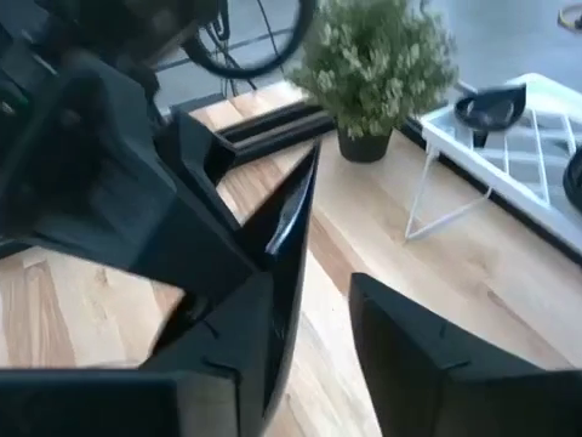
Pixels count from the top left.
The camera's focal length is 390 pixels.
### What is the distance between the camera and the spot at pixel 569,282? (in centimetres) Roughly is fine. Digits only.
40

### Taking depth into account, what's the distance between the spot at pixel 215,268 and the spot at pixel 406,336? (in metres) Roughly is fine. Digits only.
0.06

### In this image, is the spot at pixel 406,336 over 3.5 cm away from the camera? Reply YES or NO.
YES

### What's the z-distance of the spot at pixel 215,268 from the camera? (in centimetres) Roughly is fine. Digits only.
12

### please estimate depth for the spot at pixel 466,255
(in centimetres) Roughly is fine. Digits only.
43

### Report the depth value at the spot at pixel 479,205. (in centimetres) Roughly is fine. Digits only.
48

